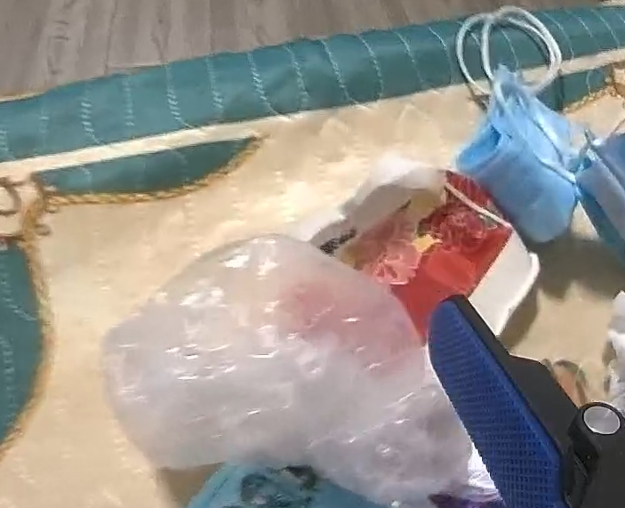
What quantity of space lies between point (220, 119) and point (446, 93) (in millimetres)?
105

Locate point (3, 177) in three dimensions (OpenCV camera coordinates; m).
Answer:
(-0.125, -0.028, 0.196)

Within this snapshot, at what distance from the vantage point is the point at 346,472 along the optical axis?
0.14 metres

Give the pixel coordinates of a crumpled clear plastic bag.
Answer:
[284,368]

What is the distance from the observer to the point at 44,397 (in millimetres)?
175

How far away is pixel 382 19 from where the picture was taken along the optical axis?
2.009 feet

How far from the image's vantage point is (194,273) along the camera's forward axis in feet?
0.47

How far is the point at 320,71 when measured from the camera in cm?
23.5

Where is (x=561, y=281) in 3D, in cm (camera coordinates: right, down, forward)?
(10.7, 1.5, 21.9)

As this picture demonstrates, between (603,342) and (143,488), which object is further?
(603,342)

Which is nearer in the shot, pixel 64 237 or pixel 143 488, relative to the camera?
pixel 143 488

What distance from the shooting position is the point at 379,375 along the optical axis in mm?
143

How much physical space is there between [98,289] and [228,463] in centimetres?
9.0

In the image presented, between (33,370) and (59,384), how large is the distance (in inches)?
0.45

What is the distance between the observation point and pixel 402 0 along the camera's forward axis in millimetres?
634

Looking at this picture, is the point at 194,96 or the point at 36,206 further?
the point at 194,96

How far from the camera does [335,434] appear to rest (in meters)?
0.14

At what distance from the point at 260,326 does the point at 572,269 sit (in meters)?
0.15
